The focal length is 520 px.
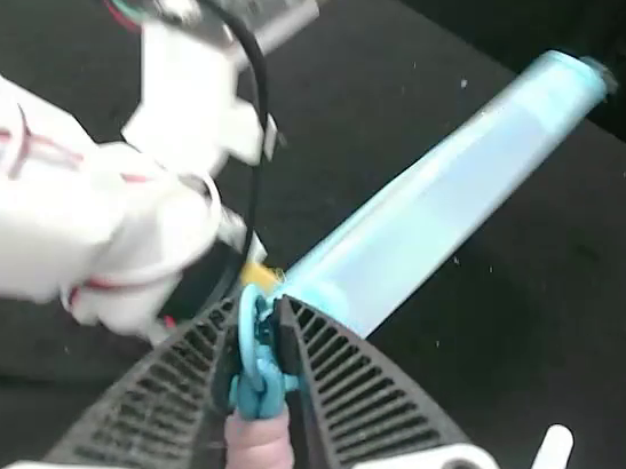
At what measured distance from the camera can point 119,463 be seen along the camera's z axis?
3.07 inches

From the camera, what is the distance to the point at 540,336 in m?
0.282

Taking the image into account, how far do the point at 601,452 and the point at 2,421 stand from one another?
0.270m

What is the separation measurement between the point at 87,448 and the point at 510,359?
0.237m

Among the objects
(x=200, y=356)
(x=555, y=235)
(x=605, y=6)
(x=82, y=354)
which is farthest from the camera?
(x=605, y=6)

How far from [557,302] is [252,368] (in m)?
0.237

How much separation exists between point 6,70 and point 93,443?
355 millimetres

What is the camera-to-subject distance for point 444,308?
28.4 centimetres

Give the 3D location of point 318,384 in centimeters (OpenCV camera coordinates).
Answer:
(0.1, 2.8, 9.5)

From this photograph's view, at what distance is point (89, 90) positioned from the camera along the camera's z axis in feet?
1.159

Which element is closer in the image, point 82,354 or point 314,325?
point 314,325

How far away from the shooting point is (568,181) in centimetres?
36.0

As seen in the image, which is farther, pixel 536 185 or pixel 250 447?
pixel 536 185

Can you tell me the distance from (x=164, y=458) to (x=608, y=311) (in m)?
0.289

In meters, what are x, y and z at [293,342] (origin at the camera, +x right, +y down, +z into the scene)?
(-0.004, 0.024, 0.114)

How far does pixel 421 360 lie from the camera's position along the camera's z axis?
264mm

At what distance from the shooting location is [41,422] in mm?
219

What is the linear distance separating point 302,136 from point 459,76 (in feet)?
0.501

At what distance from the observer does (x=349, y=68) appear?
407 mm

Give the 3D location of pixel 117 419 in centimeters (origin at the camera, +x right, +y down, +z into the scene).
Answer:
(-3.3, 3.1, 8.6)

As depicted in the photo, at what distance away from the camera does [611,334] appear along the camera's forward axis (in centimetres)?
28.9

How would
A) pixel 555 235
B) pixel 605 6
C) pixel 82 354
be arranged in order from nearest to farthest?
pixel 82 354, pixel 555 235, pixel 605 6

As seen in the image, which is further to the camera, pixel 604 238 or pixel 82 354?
pixel 604 238
